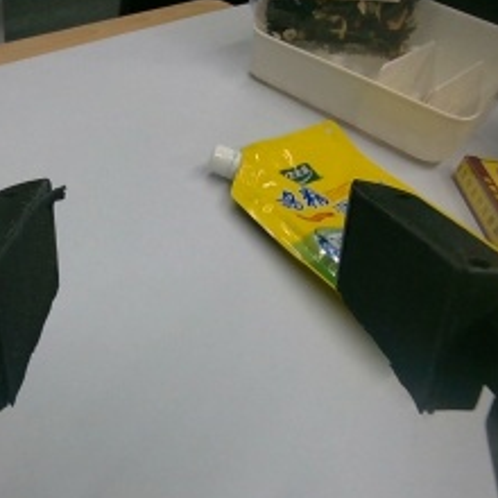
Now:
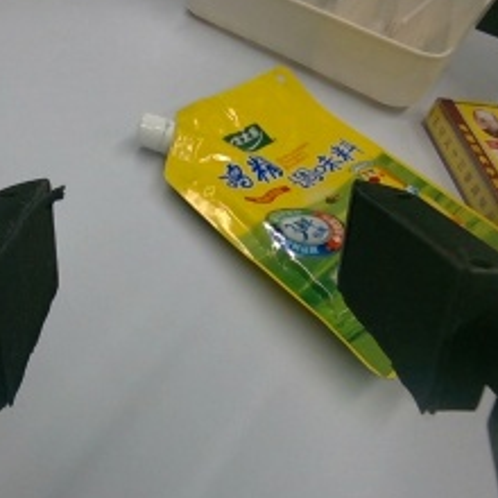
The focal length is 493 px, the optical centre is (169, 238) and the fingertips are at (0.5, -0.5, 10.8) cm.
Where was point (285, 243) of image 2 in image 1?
[330, 251]
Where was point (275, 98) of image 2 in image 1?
[323, 145]
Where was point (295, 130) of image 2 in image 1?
[340, 171]
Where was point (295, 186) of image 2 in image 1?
[338, 213]
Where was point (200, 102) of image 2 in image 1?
[261, 143]
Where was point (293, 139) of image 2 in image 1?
[338, 177]
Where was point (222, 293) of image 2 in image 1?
[276, 287]
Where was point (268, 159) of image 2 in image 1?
[316, 191]
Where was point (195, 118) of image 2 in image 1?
[257, 154]
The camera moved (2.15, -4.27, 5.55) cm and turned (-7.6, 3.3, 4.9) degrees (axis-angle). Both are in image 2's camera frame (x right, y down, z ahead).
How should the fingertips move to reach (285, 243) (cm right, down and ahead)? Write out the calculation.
In image 1: (330, 251)
Lens distortion: small
With the camera's turn undone = (330, 251) rotated by (7.6, -3.3, -4.9) degrees = (298, 173)
Shift in y = 173 − 243 = -70 px
Pixels from centre = 173 − 238 = -65 px
Depth = (focal length × move down − pixels from centre × move ahead) ÷ shift = (493 × (-4.27) − (-65) × 5.55) ÷ (-70) = (-2105.11 − (-360.75)) ÷ (-70) = -1744.36 ÷ (-70) = 24.9 cm
Right of the camera = (x − centre x) × depth ÷ focal length = (285 − 169) × 24.9 ÷ 493 = 5.9 cm
Down from the camera = (y − centre y) × depth ÷ focal length = (243 − 238) × 24.9 ÷ 493 = 0.3 cm
From the fingertips = (right, down, depth) − fingertips = (5.9, 0.3, 24.9) − (0.5, -0.5, 10.8) = (5.4, 0.8, 14.1) cm
Is that point where the fingertips would close? no
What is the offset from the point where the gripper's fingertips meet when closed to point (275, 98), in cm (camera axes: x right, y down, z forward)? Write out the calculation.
In image 1: (323, 145)
Lens distortion: small
With the camera's turn undone = (323, 145) rotated by (7.6, -3.3, -4.9) degrees = (286, 65)
Shift in y = 65 − 98 = -33 px
Pixels from centre = 65 − 238 = -173 px
Depth = (focal length × move down − pixels from centre × move ahead) ÷ shift = (493 × (-4.27) − (-173) × 5.55) ÷ (-33) = (-2105.11 − (-960.15)) ÷ (-33) = -1144.96 ÷ (-33) = 34.7 cm
Right of the camera = (x − centre x) × depth ÷ focal length = (275 − 169) × 34.7 ÷ 493 = 7.5 cm
Down from the camera = (y − centre y) × depth ÷ focal length = (98 − 238) × 34.7 ÷ 493 = -9.9 cm
From the fingertips = (right, down, depth) − fingertips = (7.5, -9.9, 34.7) − (0.5, -0.5, 10.8) = (7.0, -9.4, 23.9) cm
Is that point where the fingertips would close? no
